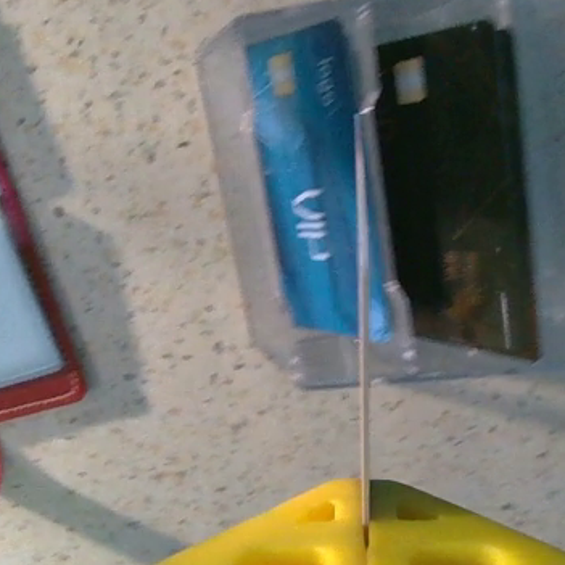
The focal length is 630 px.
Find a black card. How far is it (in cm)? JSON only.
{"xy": [446, 107], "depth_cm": 16.4}
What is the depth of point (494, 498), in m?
0.247
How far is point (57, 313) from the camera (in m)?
0.219
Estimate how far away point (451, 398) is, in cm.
23.6
